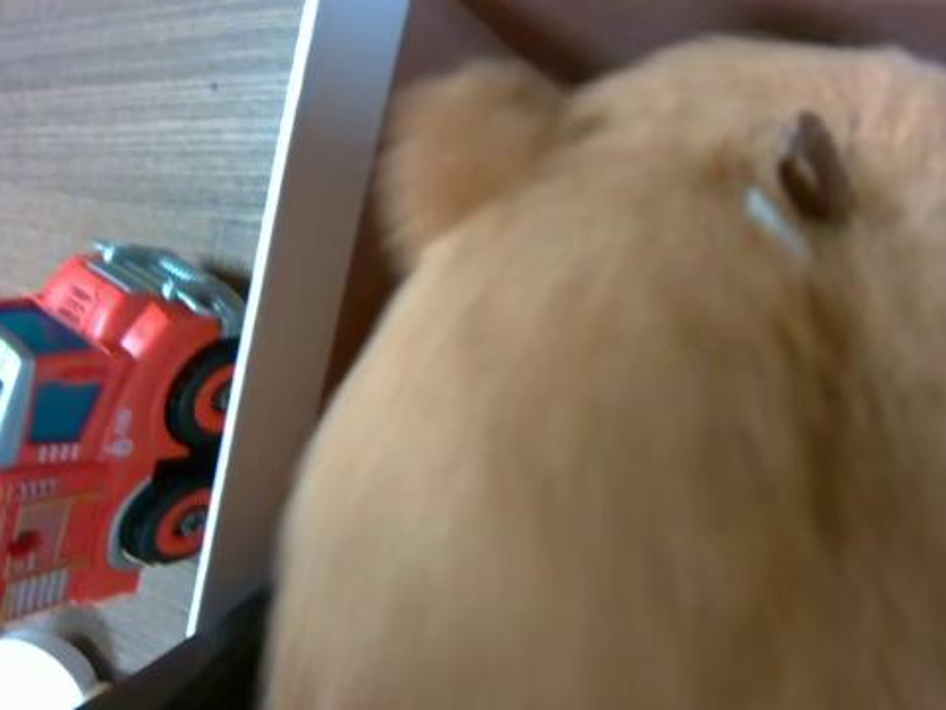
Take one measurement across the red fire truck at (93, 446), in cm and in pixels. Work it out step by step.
True span ≈ 9.6 cm
Edge pixels: (93, 253), (93, 600)
Apparent span = 600 − 253 = 347 px
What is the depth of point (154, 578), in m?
0.22
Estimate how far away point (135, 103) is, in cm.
22.1
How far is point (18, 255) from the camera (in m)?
0.25
